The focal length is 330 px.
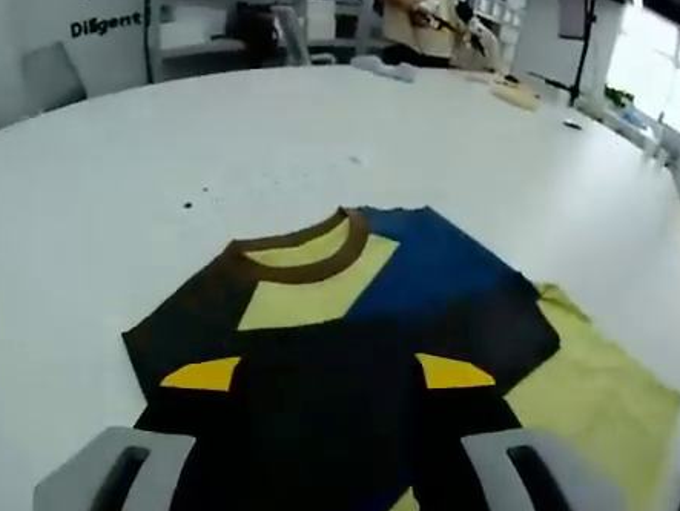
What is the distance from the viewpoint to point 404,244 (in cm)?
30.6

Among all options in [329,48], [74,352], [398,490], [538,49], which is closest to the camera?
[398,490]

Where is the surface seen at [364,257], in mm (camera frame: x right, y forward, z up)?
(22, 287, -1)

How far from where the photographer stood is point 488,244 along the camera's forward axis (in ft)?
1.078

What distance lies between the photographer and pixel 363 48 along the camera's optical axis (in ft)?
6.875

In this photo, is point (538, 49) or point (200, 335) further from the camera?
point (538, 49)

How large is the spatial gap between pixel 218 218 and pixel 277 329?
0.471ft

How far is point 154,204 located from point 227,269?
0.137m

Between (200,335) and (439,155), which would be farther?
(439,155)

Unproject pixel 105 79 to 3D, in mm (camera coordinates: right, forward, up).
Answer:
(-1631, 1560, 1161)

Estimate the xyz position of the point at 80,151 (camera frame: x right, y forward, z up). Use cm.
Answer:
(-41.3, 37.5, 15.1)

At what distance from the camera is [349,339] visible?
222 millimetres

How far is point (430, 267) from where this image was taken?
28.5cm

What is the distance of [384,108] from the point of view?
0.632 metres

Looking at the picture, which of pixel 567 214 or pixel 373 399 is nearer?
pixel 373 399

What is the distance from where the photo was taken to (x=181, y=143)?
1.363 feet

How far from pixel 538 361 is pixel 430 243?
153mm

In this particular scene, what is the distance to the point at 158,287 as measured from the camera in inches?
9.17

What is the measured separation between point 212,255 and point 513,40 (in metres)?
5.039

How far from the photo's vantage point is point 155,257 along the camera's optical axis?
0.256 m

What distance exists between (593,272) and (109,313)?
50.1cm

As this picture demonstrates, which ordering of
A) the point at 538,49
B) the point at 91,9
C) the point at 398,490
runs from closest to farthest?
the point at 398,490
the point at 91,9
the point at 538,49

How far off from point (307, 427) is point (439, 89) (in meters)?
0.987
